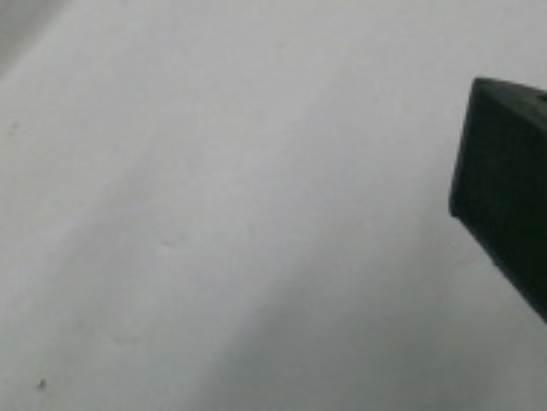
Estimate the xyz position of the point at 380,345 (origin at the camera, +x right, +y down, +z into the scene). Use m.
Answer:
(0.019, 0.026, 0.122)

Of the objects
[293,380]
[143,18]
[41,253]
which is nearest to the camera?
[293,380]

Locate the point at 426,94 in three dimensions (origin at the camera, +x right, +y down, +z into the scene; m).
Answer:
(0.034, -0.025, 0.146)

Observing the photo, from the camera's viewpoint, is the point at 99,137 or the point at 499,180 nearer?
the point at 499,180

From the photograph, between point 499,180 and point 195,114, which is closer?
point 499,180

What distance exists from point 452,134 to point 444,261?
0.03m

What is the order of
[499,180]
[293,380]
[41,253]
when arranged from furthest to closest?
[41,253]
[293,380]
[499,180]

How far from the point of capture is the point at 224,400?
0.12 metres

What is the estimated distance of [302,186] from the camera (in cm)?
14.1

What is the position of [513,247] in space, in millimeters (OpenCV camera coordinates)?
(33, 6, 95)

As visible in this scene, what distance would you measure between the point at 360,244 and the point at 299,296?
0.053 feet

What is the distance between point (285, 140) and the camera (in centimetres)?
14.9

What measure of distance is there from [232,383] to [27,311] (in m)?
0.05

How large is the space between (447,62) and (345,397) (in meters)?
0.08

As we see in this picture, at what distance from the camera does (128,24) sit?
185mm

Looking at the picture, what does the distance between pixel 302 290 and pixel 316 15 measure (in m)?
0.08

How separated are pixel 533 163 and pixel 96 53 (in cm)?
13.4

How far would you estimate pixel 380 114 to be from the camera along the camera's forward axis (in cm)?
14.6

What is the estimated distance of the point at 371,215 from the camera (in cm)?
13.4

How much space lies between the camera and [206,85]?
164mm

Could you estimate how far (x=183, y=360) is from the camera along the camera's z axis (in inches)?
5.06

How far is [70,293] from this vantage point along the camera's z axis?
14.3cm

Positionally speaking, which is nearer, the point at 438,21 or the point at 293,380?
the point at 293,380
